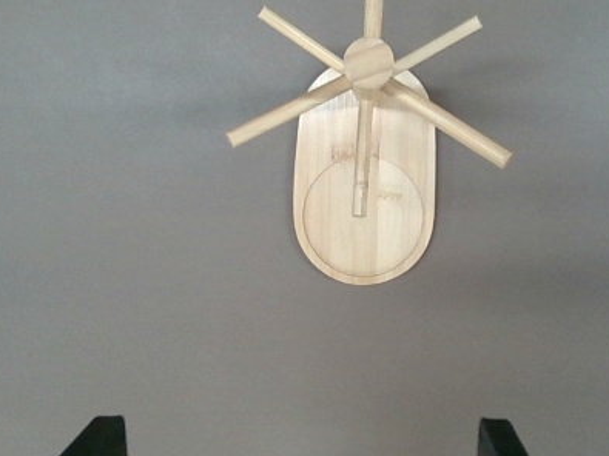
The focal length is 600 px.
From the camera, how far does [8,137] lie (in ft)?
2.01

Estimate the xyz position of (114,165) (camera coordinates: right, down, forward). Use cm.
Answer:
(-18.9, -6.2, 60.8)

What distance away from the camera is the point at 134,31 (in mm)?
583

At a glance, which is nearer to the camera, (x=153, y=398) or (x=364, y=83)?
(x=364, y=83)

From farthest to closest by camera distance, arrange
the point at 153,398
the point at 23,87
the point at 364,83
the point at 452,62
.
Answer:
the point at 153,398, the point at 23,87, the point at 452,62, the point at 364,83

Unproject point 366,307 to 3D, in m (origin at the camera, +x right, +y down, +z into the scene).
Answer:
(0.064, 0.081, 0.608)

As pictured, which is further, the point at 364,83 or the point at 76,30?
the point at 76,30

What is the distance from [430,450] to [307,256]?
0.25 metres

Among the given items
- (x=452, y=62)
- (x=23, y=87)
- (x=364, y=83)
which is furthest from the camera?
(x=23, y=87)

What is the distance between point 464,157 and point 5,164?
18.10 inches

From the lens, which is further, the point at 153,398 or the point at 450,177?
the point at 153,398

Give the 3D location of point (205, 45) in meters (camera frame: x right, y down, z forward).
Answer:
(-0.094, -0.175, 0.579)

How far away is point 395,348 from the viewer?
613 mm

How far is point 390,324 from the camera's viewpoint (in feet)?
2.00

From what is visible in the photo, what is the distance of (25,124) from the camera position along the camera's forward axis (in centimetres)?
61.0

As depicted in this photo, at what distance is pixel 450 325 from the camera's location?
0.60m

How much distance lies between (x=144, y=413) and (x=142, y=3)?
42.2cm

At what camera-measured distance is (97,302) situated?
2.086 ft

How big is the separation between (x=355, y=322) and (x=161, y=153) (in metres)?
0.26

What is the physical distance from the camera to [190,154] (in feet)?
1.97

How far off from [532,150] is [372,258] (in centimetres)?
18.7

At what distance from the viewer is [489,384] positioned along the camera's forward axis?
0.61 meters

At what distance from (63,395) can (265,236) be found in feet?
0.94
